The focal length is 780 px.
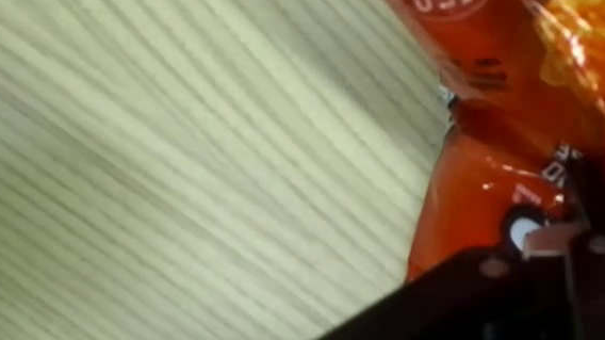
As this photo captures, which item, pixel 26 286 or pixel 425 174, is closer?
pixel 425 174

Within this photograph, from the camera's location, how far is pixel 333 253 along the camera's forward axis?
23.8cm

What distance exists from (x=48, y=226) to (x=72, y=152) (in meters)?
0.023

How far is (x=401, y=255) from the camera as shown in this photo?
0.234m

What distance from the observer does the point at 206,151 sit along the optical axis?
9.54 inches

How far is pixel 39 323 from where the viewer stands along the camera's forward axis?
0.843 feet

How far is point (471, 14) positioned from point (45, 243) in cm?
16.4

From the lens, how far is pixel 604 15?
0.427 feet

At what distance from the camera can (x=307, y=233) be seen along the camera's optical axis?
0.239m

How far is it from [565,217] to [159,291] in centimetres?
13.7

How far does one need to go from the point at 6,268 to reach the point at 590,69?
7.51 inches

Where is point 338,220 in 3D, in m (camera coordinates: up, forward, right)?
(-0.015, 0.237, 0.011)

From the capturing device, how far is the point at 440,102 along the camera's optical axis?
228mm

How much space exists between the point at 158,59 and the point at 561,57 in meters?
0.140

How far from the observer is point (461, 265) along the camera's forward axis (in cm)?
11.8

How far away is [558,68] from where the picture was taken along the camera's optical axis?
13.7 cm

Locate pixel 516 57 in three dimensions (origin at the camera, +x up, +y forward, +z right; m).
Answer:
(0.021, 0.141, 0.040)

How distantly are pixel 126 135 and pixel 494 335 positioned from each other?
0.157 metres

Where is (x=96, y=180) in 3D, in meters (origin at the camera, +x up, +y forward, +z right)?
(-0.003, 0.249, -0.059)
